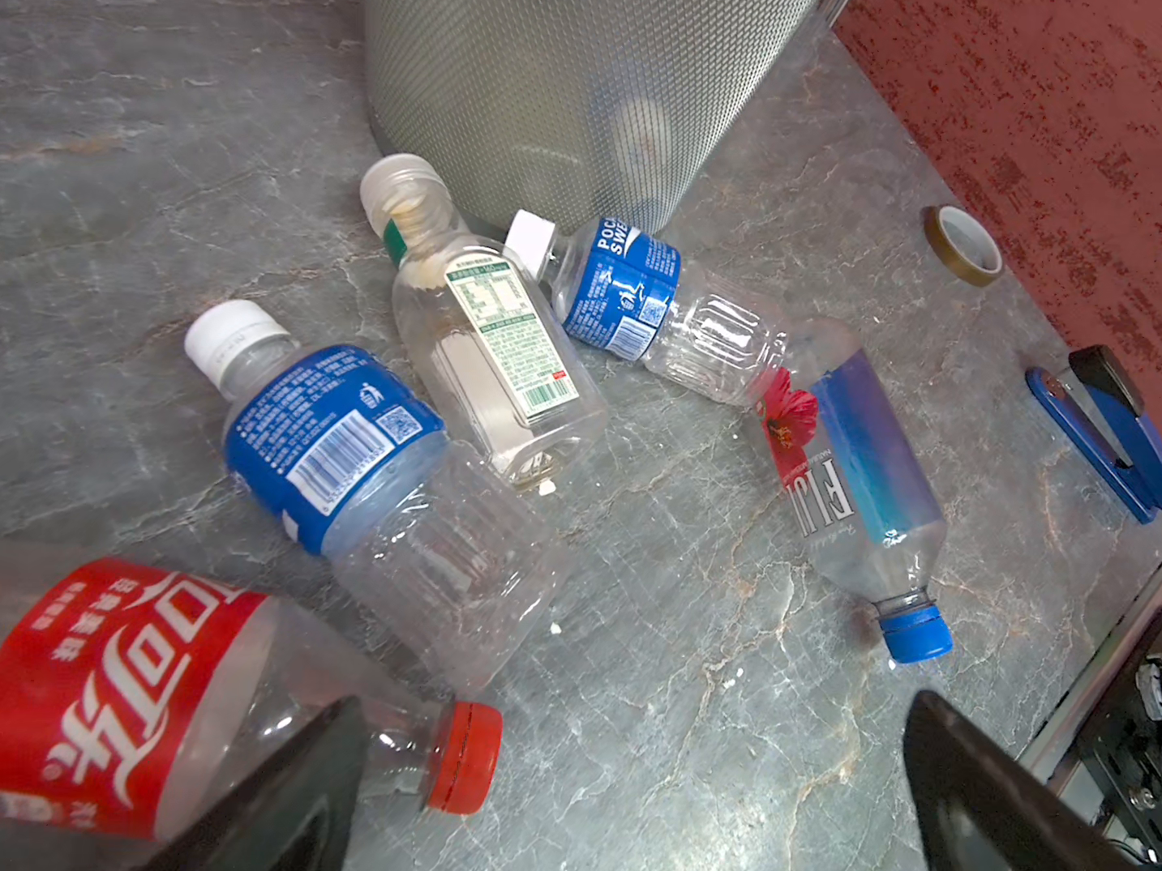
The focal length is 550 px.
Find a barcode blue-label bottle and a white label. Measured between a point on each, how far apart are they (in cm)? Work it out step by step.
Barcode blue-label bottle: pixel (335, 419), depth ≈ 18.4 cm
White label: pixel (481, 277), depth ≈ 23.9 cm
Difference across the image ≈ 6.7 cm
Depth difference = 23.9 − 18.4 = 5.5 cm
Total distance = √(difference across the image² + depth difference²) = √(6.7² + 5.5²) = 8.7 cm
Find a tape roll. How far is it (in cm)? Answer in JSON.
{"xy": [962, 243], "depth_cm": 56.5}
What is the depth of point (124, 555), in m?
0.197
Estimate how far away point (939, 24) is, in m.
0.668
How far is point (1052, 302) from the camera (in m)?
0.637
